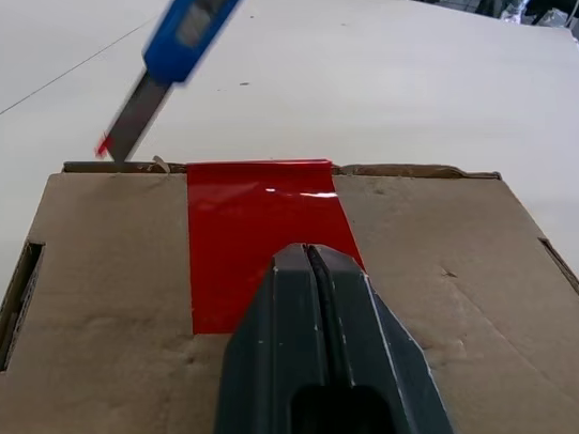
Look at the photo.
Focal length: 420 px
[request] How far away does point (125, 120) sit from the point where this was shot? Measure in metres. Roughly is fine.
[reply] 0.14 m, roughly.
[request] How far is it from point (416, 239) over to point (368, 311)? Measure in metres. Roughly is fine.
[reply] That's roughly 0.06 m.
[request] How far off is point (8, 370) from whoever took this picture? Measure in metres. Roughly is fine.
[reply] Its depth is about 0.08 m.
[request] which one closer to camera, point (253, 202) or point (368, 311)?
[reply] Should be point (368, 311).
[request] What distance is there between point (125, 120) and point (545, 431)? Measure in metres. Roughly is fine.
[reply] Around 0.14 m, point to point.
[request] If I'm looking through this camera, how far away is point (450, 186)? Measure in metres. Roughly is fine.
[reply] The camera is 0.14 m from point (450, 186).
